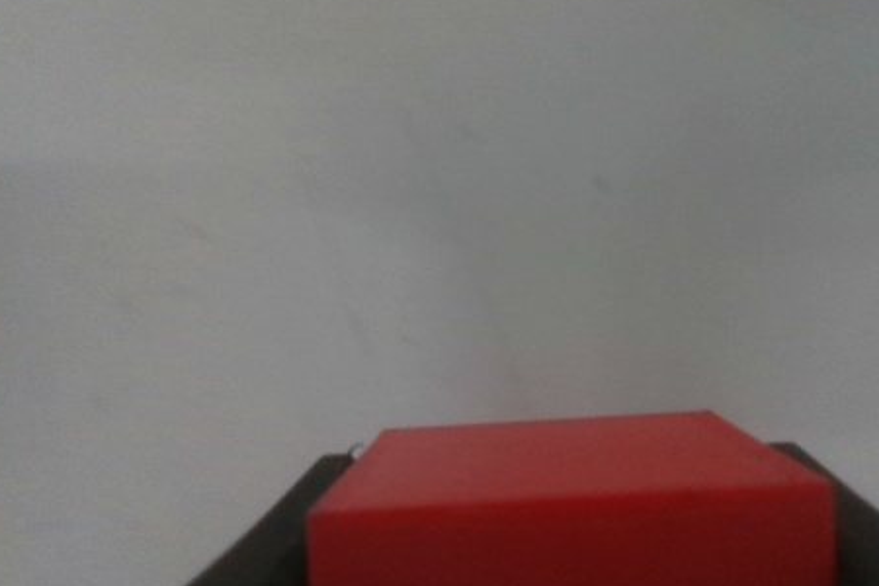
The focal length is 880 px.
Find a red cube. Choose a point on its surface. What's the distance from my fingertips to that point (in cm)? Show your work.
Where the fingertips would meet: pixel (563, 521), depth ≈ 11.9 cm
Red cube: pixel (627, 528), depth ≈ 10.5 cm
Ahead = object depth - fingertip depth = 10.5 - 11.9 = -1.4 cm
Right of the fingertips ≈ 0.7 cm
Down from the fingertips ≈ -0.3 cm
Straight-line distance = sqrt(ahead^2 + right^2 + down^2) = sqrt((-1.4)^2 + 0.7^2 + (-0.3)^2) = 1.6 cm
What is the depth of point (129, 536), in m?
0.176
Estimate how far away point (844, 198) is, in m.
0.190
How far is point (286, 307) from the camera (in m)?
0.180
